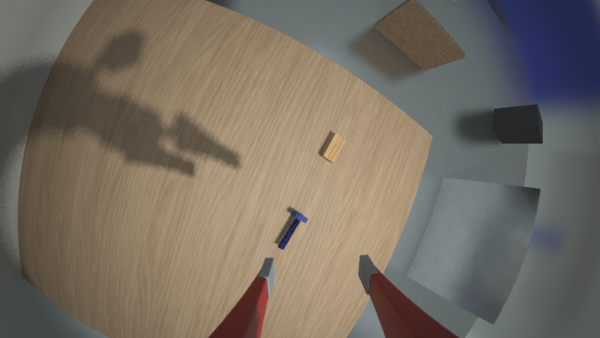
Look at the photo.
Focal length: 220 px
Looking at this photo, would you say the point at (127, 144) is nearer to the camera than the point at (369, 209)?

yes

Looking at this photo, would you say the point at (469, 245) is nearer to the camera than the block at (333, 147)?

no

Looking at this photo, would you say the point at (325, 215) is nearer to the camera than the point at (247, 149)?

no

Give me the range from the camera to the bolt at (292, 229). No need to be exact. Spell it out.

three hundred forty-four millimetres

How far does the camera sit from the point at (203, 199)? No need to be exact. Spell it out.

three hundred thirteen millimetres

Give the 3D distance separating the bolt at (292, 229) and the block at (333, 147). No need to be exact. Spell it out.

one hundred fifty-two millimetres

